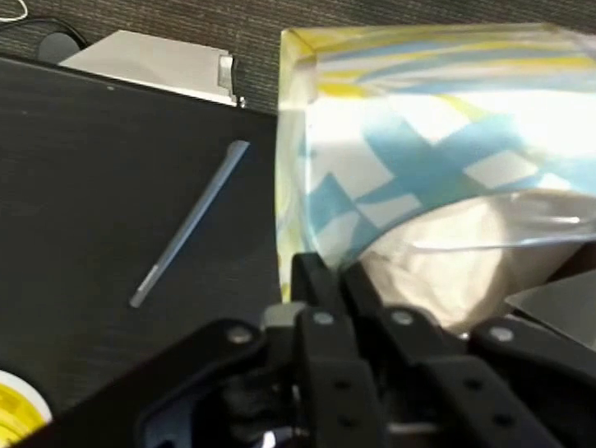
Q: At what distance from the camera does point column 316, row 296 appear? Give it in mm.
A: about 142 mm
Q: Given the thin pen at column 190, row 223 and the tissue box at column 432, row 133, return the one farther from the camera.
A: the thin pen
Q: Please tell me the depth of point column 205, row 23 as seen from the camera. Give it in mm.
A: about 1058 mm
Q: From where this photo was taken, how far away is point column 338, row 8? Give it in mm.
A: about 1077 mm
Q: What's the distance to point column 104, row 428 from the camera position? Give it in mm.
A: about 90 mm
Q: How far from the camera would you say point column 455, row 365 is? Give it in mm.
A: about 107 mm
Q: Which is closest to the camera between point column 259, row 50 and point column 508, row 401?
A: point column 508, row 401
